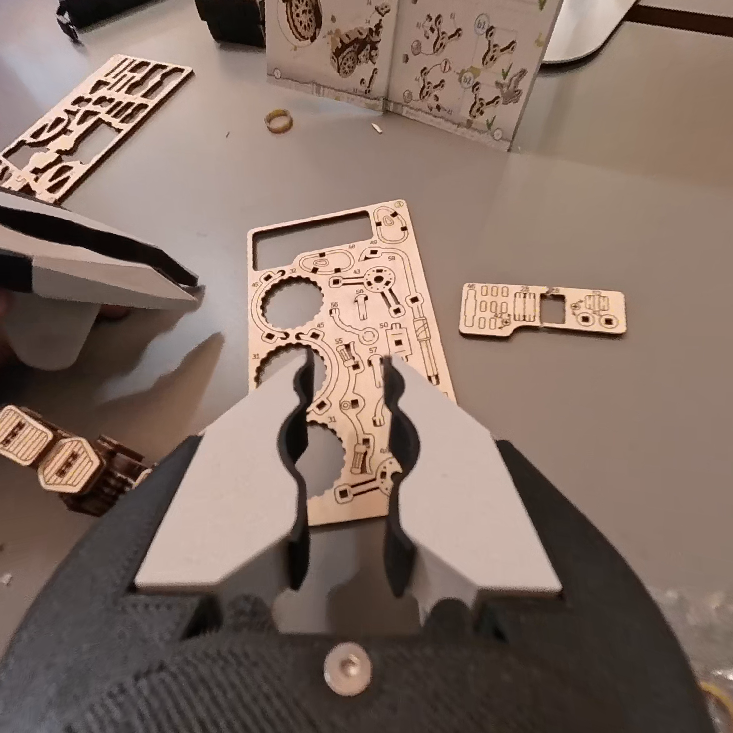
1. Note to self: check how much farther the spot at pixel <296, 191> is from the camera than the spot at pixel <2, 197>. Measure in centimeters. Use a full sentence.
The additional distance from the camera to the spot at pixel <296, 191>, beyond the spot at pixel <2, 197>, is 6.6cm.
2. Note to self: check how much farther the spot at pixel <240, 36> is from the camera than the spot at pixel <359, 387>. Measure in centimeters. Use a full sentence.
The additional distance from the camera to the spot at pixel <240, 36>, beyond the spot at pixel <359, 387>, is 15.6cm.
3. Note to self: check how much farther the spot at pixel <558, 389> is from the camera than the spot at pixel <638, 542>. Measure in centimeters. Use a full sentence.
The additional distance from the camera to the spot at pixel <558, 389>, beyond the spot at pixel <638, 542>, is 3.0cm.
4. Tell me the distance between the camera and the spot at pixel <707, 271>. Measure in centimeters. Use a full sentence.
The spot at pixel <707, 271> has a depth from the camera of 18.7cm.
